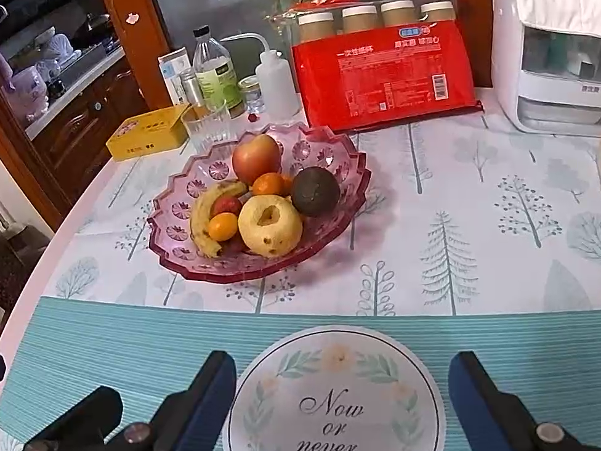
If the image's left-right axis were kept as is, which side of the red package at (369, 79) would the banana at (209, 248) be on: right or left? left
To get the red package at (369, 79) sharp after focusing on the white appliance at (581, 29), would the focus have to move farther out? yes
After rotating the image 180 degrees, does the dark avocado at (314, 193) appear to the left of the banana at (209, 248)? yes
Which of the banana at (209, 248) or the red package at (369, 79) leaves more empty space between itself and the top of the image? the banana
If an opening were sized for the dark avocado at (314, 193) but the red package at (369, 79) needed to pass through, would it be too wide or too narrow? too narrow
